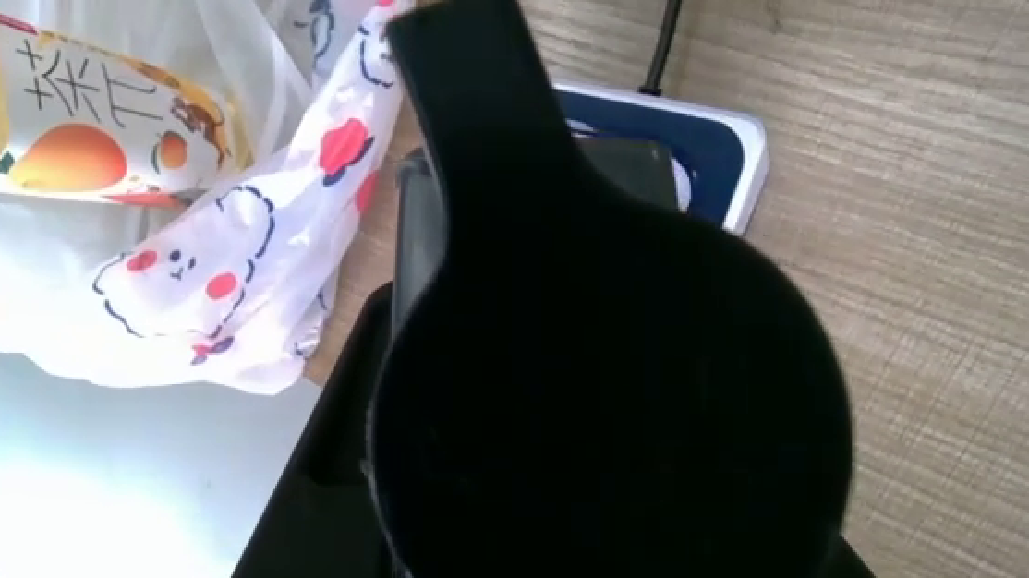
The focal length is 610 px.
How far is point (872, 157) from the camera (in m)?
0.212
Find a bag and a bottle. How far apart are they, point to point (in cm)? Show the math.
Bag: at (143, 298), depth ≈ 27.7 cm
Bottle: at (6, 109), depth ≈ 22.1 cm
Gap across the image ≈ 6.9 cm
Depth gap = 27.7 - 22.1 = 5.6 cm
Total distance = √(gap across the image² + depth gap²) = √(6.9² + 5.6²) = 8.9 cm
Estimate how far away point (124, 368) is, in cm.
30.9
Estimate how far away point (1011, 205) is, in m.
0.197
